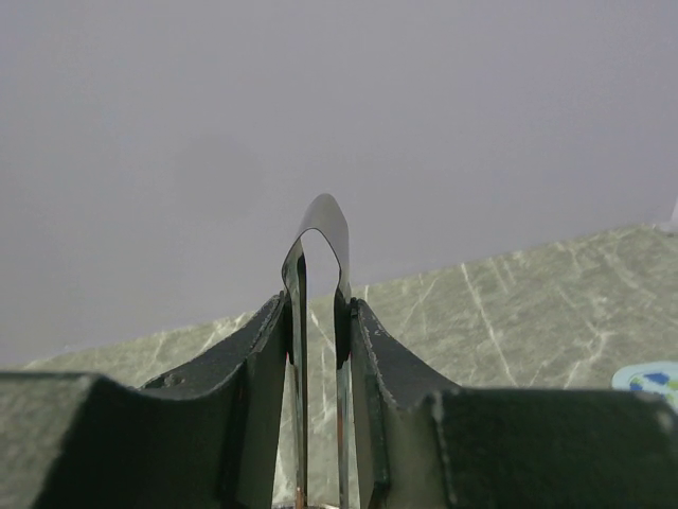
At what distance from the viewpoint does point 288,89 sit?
17.87 inches

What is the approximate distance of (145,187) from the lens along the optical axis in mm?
470

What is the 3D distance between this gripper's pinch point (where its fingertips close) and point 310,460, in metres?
0.280

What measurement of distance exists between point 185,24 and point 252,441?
1.429 ft

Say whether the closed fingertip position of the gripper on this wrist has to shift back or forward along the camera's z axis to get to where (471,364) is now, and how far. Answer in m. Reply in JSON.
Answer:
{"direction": "forward", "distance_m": 0.303}

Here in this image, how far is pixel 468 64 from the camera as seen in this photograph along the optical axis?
0.483 metres

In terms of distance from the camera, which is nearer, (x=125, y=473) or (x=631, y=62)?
(x=125, y=473)

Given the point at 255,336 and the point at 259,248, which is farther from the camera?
the point at 259,248

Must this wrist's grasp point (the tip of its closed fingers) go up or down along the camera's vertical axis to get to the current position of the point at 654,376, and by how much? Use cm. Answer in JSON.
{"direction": "down", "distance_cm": 10.0}

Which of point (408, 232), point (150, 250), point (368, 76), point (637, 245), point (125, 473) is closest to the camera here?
point (125, 473)

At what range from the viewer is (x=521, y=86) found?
1.676 feet

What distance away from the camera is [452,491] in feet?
0.106

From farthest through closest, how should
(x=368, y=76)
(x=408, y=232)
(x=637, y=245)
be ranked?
(x=637, y=245) → (x=408, y=232) → (x=368, y=76)

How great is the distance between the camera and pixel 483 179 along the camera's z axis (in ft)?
1.853

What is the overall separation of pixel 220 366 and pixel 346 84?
438 millimetres

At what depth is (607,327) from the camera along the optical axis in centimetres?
47.9

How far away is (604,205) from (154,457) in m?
0.740

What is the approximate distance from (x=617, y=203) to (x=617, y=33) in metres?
0.251

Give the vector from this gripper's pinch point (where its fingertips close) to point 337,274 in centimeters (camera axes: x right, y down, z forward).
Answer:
(0.6, 0.6, 42.9)

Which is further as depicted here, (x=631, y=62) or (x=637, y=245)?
(x=637, y=245)

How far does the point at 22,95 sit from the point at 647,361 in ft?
2.266

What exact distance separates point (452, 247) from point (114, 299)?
1.521 ft

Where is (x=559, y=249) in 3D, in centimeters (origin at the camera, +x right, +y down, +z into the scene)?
(33.9, -1.1, 62.8)

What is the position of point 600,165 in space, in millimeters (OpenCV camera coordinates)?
(383, -133, 598)

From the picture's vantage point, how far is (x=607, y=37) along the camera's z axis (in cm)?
50.4

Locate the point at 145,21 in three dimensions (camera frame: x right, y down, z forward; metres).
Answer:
(-0.185, -0.227, 0.395)

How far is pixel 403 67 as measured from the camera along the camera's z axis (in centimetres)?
46.8
